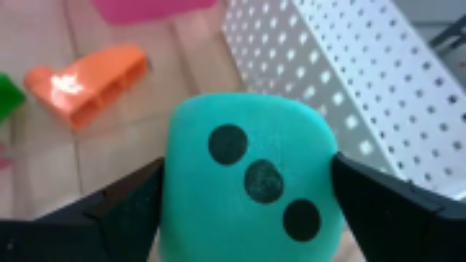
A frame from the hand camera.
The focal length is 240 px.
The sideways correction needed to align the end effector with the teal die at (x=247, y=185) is 0.004 metres left.
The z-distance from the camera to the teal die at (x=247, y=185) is 0.092 metres.
